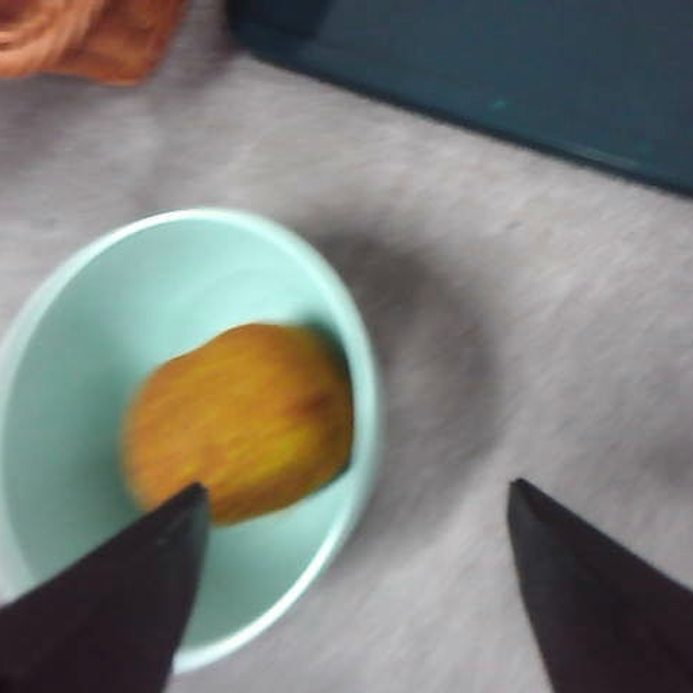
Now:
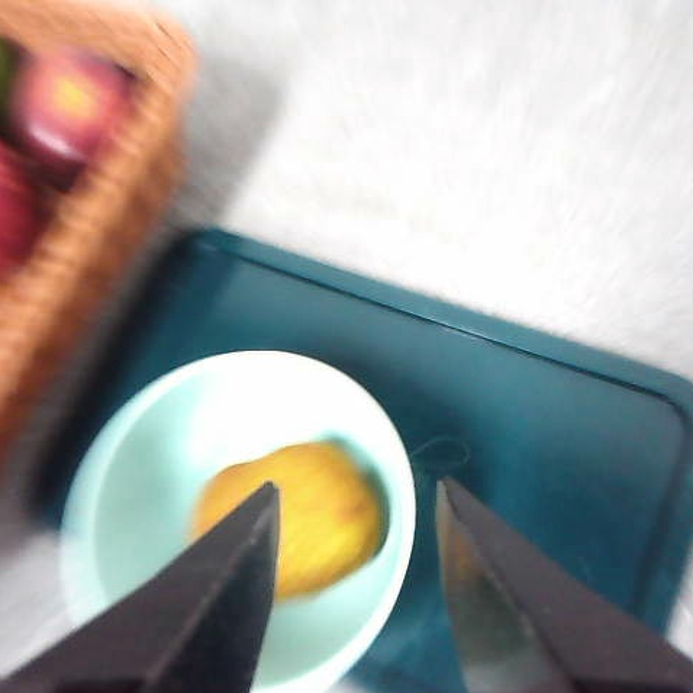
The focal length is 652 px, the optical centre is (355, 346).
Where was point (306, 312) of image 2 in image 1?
out of view
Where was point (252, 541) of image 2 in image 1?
on the gripper
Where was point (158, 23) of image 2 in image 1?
out of view
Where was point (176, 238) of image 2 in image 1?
out of view
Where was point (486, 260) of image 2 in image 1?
out of view
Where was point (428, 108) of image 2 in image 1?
out of view
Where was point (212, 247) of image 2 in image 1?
out of view
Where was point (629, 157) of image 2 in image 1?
out of view
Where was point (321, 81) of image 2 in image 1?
out of view
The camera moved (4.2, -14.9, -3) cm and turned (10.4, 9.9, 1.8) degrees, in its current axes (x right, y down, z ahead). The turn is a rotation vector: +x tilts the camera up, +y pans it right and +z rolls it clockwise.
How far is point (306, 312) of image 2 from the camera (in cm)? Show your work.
In image 1: out of view, so can't triangulate
Estimated depth ≈ 31.0 cm
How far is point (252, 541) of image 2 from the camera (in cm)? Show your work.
In image 1: it moves with the camera, so can't triangulate
Estimated depth ≈ 9.9 cm
